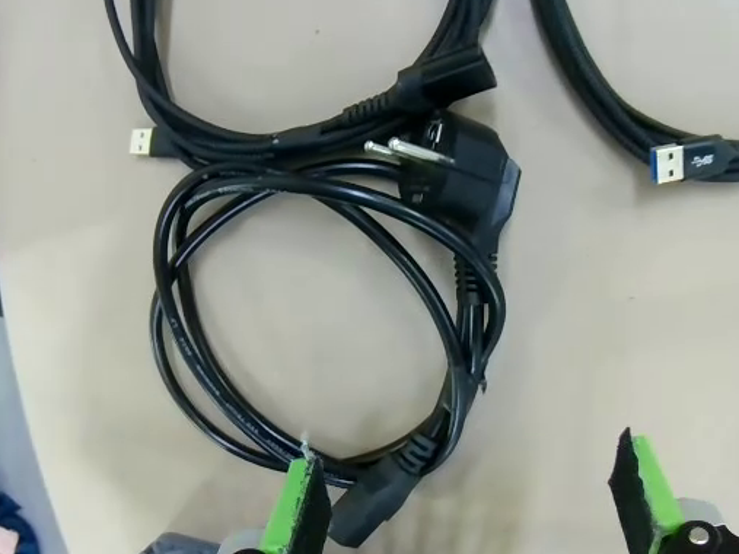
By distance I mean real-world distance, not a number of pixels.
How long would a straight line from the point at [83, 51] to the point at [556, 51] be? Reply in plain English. The estimated distance from the point at [556, 51] to the point at [83, 51] is 22.5 centimetres.
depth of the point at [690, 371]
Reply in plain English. Along the camera's viewing axis, the point at [690, 371] is 19.7 centimetres out.
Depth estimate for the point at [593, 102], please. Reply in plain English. Measured from the camera, the point at [593, 102] is 17.7 centimetres away.
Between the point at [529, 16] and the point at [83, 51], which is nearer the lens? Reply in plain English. Of the two, the point at [83, 51] and the point at [529, 16], the one nearest the camera is the point at [529, 16].
